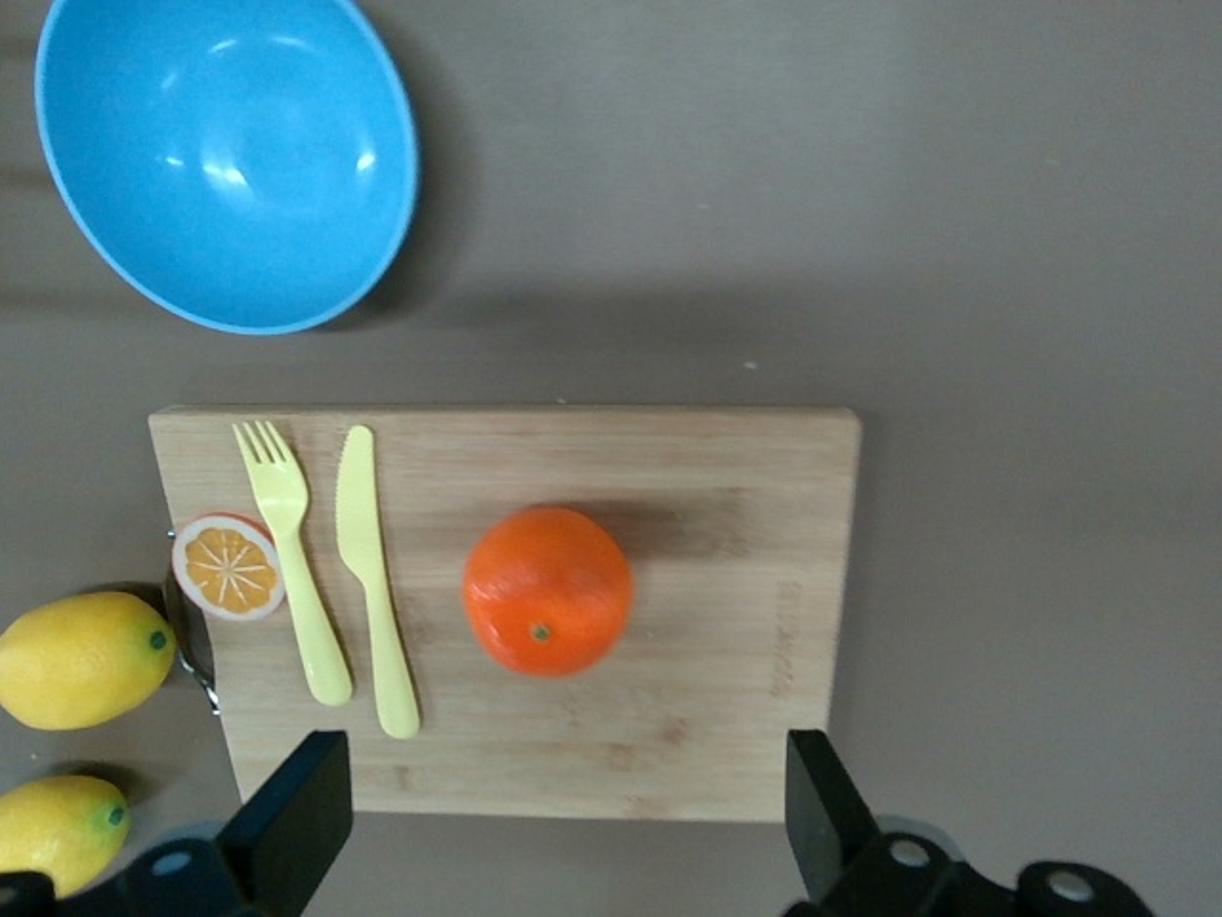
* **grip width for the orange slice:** 5.4 centimeters
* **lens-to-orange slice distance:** 36.3 centimeters
